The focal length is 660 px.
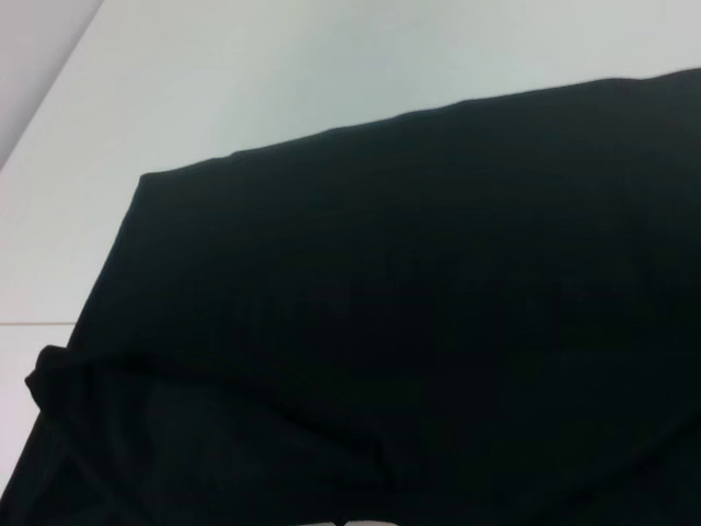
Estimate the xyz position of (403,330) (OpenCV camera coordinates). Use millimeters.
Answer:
(30, 43, 430)

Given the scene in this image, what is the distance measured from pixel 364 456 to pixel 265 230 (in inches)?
8.80

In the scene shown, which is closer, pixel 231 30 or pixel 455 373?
pixel 455 373

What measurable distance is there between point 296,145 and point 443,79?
13.9 cm

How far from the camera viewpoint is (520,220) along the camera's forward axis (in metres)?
0.434

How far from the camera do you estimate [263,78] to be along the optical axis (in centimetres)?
68.6

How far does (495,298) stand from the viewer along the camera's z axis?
0.412m

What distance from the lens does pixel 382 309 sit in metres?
0.447

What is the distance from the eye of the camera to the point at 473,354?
15.65 inches

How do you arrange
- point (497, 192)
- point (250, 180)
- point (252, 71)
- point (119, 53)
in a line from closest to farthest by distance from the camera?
1. point (497, 192)
2. point (250, 180)
3. point (252, 71)
4. point (119, 53)

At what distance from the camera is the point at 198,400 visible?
47.8cm

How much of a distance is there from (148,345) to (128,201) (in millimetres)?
208

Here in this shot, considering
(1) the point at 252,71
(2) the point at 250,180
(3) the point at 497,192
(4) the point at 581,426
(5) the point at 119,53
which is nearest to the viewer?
(4) the point at 581,426

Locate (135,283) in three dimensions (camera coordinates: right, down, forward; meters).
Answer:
(-0.196, 0.016, 0.586)

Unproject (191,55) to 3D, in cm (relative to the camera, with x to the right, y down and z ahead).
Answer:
(-19.9, -25.0, 79.7)

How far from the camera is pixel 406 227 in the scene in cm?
47.7

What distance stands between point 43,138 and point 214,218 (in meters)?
0.410

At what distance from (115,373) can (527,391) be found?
32.9 cm

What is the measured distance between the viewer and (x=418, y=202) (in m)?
0.485

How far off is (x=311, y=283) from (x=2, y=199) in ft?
1.726

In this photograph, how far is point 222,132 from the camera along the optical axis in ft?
2.175

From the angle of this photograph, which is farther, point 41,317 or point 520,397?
point 41,317
